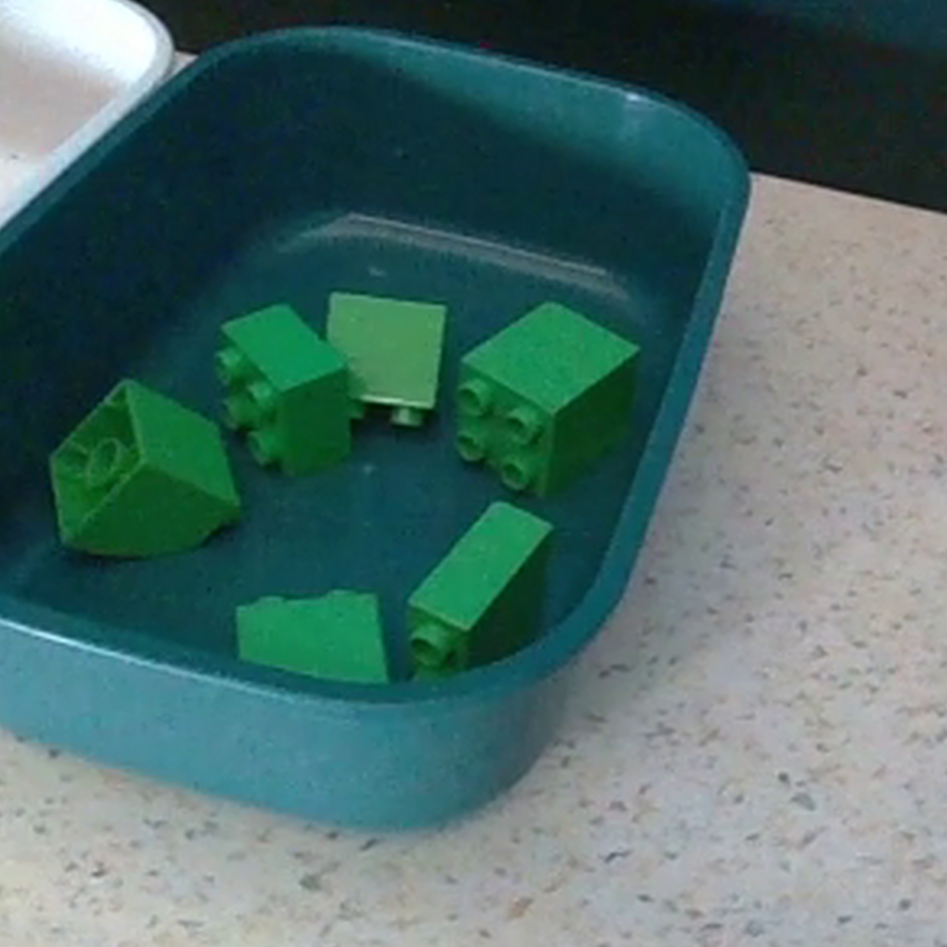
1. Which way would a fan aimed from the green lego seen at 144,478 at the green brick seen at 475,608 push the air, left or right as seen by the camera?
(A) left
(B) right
B
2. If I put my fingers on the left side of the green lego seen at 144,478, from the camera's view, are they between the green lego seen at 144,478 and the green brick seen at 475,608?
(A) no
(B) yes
A
